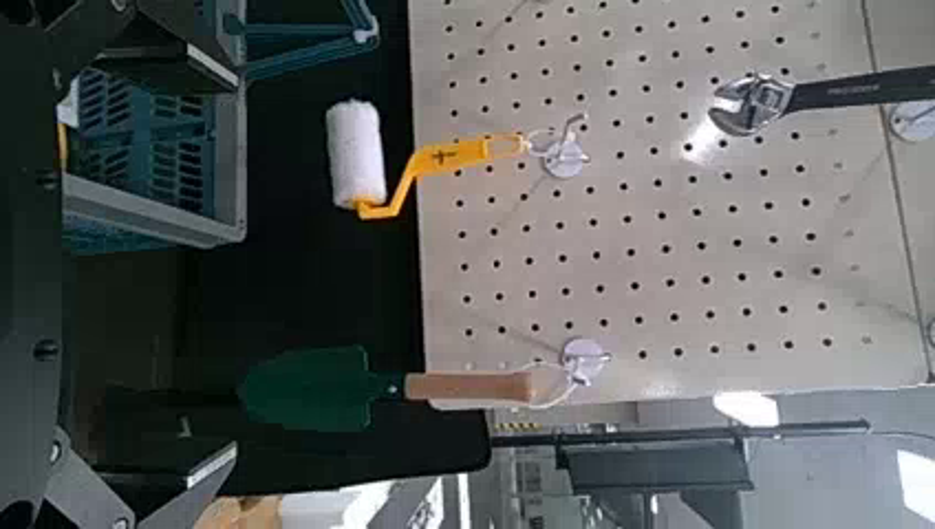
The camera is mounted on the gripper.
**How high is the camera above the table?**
433 millimetres

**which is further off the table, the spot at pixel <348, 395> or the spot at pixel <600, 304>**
the spot at pixel <348, 395>

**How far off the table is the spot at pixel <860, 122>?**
23 millimetres

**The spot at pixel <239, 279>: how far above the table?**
0 millimetres

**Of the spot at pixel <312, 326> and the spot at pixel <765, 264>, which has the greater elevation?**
the spot at pixel <765, 264>

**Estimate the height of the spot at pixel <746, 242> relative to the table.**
20 millimetres

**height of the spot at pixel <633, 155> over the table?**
17 millimetres

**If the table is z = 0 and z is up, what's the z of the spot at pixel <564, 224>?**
16 millimetres

